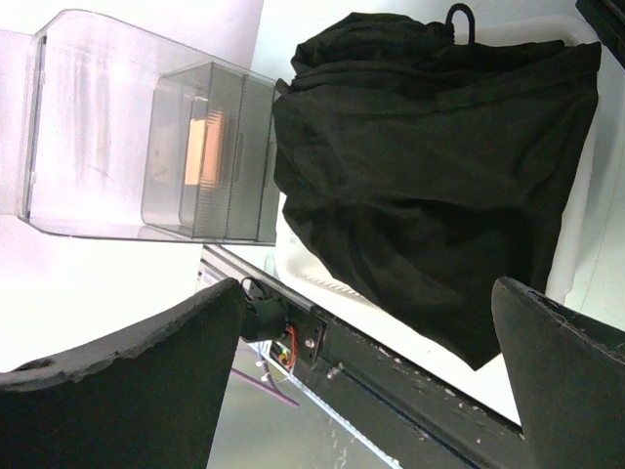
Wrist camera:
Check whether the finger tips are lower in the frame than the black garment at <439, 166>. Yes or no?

Yes

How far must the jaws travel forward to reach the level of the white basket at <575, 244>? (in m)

0.100 metres

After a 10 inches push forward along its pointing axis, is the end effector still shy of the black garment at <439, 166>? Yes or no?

No

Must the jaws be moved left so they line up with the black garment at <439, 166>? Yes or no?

No

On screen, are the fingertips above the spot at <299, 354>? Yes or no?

Yes

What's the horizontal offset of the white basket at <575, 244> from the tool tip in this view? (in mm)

147 millimetres to the right

